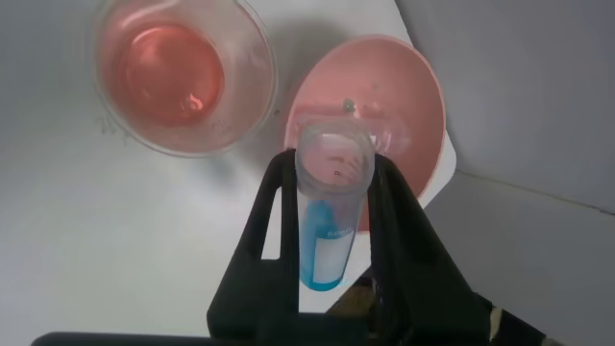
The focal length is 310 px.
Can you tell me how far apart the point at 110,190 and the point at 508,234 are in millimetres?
483

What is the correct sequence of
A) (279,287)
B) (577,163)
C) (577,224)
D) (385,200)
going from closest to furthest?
(279,287)
(385,200)
(577,163)
(577,224)

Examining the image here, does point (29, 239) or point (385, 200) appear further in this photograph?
point (29, 239)

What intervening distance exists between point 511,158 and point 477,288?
43.6 centimetres

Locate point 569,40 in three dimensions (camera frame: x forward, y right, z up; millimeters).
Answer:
(216, 184, 95)

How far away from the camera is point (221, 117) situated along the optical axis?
25.1 cm

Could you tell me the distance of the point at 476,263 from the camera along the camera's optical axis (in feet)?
1.904

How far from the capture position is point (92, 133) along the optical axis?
0.214m

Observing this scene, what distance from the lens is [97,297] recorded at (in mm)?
241

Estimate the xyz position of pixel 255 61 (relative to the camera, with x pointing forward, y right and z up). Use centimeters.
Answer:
(25.3, -4.1, 9.4)

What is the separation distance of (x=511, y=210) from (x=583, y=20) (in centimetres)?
25.6

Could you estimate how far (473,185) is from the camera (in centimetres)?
42.1

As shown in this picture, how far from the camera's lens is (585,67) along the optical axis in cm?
22.0

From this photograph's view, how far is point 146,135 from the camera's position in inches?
9.00

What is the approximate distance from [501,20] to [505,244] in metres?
0.346

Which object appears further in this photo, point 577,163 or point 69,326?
point 577,163

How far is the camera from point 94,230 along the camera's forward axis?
0.229 metres

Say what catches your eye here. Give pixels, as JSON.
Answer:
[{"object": "beaker", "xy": [178, 77]}]
